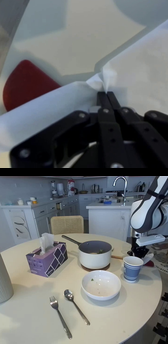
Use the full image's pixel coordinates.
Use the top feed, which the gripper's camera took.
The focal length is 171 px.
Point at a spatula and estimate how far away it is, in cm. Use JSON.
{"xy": [28, 85], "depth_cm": 17.0}
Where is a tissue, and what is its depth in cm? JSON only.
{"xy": [57, 107], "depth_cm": 16.6}
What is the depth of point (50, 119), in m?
0.17
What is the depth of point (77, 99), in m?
0.17
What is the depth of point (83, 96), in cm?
16.9
